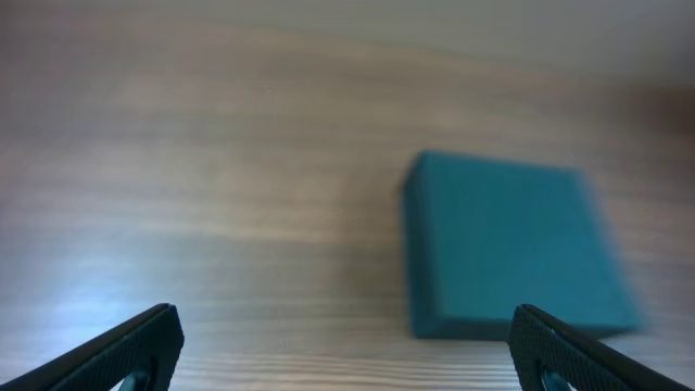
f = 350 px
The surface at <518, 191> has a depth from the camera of 379 millimetres.
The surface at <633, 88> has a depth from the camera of 690 millimetres.
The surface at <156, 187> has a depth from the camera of 402 millimetres.
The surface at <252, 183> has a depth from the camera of 426 millimetres.
